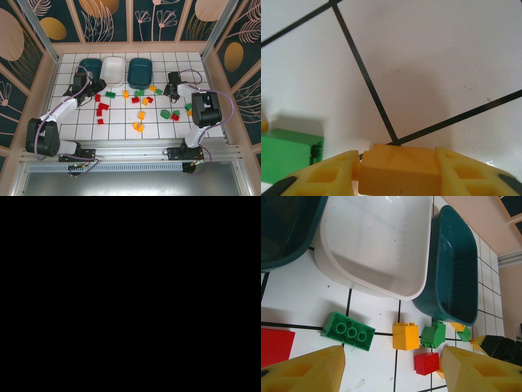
Of the yellow-orange lego at pixel (400, 165) and the green lego at pixel (289, 155), the camera is farther from the green lego.
Relative to the camera, the point at (357, 169) sits at a depth of 3 inches.
The image puts the point at (379, 86) at a depth of 4 inches.
The point at (370, 114) appears at a camera distance of 4 inches.
